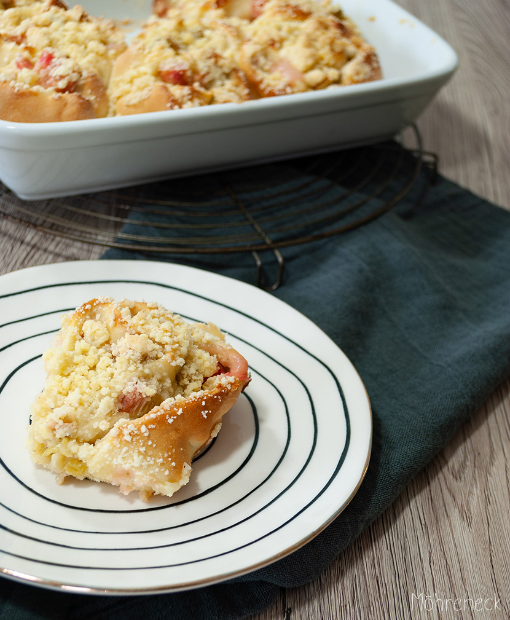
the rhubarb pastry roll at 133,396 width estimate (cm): 9.2
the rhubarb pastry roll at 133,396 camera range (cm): 37.6
